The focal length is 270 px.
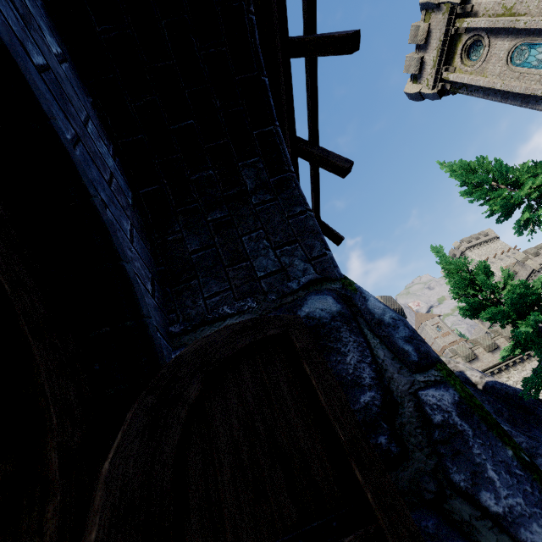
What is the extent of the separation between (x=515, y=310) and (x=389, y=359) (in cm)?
1664

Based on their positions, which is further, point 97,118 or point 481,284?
point 481,284

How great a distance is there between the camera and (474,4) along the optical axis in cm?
1994

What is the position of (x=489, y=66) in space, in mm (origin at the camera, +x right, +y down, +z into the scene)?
(16307, -15294, 20266)

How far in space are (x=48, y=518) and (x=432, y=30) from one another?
33486mm

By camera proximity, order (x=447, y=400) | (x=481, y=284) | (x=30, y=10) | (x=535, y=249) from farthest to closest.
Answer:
(x=535, y=249) > (x=481, y=284) > (x=30, y=10) > (x=447, y=400)

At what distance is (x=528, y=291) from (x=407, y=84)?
23.9 metres

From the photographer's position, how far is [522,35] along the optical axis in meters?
17.9

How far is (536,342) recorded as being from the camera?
12.5m

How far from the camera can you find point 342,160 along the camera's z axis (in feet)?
10.8

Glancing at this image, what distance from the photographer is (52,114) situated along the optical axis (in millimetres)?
699

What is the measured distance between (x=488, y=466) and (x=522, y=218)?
25560 millimetres

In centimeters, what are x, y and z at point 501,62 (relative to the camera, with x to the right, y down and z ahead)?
(1655, -1497, 1944)

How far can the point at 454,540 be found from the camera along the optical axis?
80 centimetres

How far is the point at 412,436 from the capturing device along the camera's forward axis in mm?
999

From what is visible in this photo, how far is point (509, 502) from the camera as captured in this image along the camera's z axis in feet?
2.77

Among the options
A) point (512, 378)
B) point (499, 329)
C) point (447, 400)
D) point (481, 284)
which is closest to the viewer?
point (447, 400)

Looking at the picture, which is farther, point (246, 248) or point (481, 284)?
point (481, 284)

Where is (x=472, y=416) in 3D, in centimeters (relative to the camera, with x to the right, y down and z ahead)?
(77, 55, 103)

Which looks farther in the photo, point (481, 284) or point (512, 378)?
point (512, 378)

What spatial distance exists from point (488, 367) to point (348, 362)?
38.0 metres

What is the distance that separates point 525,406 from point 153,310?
60.8ft

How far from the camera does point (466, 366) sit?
15.7m
